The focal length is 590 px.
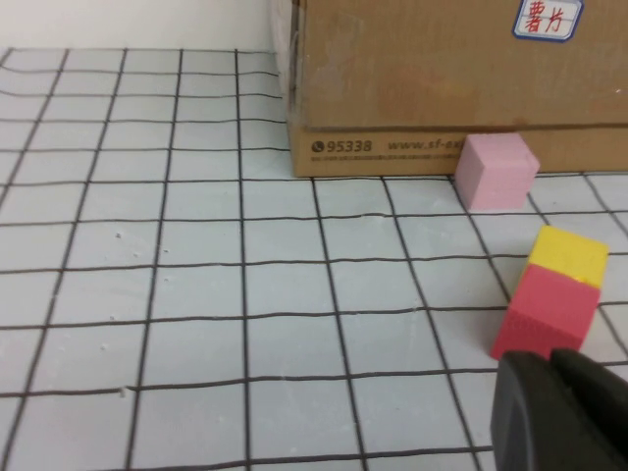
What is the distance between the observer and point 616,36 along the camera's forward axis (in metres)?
0.354

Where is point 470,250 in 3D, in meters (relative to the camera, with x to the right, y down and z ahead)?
(0.098, 0.005, 0.362)

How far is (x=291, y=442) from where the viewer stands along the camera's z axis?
0.259 metres

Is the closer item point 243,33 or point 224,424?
point 224,424

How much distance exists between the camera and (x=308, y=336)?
11.97 inches

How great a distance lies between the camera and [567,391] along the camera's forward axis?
9.4 centimetres

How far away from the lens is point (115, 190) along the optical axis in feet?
1.266

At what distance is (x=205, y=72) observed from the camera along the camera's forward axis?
0.521 meters

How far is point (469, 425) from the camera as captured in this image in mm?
271

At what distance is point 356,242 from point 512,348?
0.112m

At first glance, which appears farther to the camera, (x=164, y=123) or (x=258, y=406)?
(x=164, y=123)

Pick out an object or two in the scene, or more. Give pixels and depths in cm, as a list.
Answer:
- red block (545, 312): 27.9 cm

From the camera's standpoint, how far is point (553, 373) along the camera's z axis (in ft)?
0.325

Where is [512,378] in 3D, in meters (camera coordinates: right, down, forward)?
(0.035, 0.023, 0.103)

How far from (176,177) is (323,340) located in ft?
0.548

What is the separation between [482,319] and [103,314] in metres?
0.199

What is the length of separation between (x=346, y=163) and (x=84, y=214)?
0.558ft

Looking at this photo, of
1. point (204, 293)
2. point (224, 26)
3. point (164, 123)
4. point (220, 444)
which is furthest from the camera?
point (224, 26)
